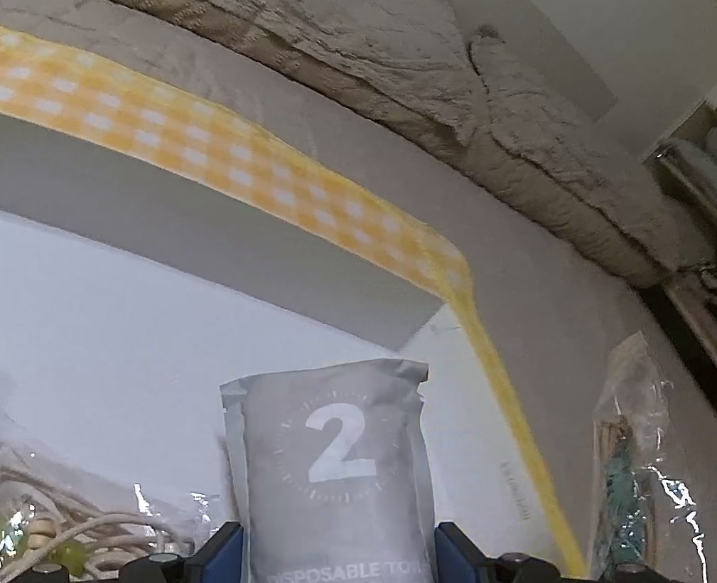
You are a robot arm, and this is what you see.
Query: does the shallow white rectangular box at (170, 204) exceed 200 millimeters in distance from the camera
True or false?
Result: true
Query: Estimate the distance between the camera and pixel (534, 111).
Result: about 1002 millimeters
Query: Check whether pixel (347, 40) lies at a greater depth than pixel (390, 456). True or false?
Result: true
Query: Tell me if pixel (325, 42) is farther away than pixel (293, 517). True or false?
Result: true
Query: Depth reading at pixel (225, 42)?
Result: about 701 millimeters
Query: Depth estimate for pixel (251, 370), please.
Result: about 252 millimeters
